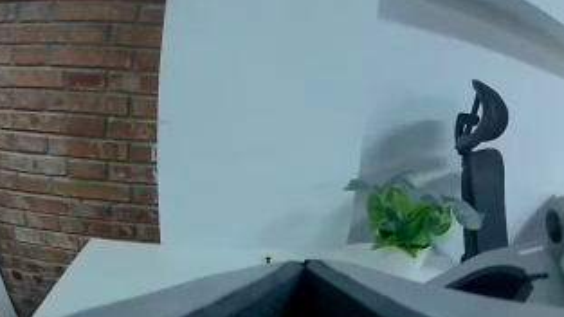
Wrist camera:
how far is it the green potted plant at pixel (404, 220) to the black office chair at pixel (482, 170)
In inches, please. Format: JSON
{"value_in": 13}
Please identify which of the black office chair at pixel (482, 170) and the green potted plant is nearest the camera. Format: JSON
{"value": "green potted plant"}
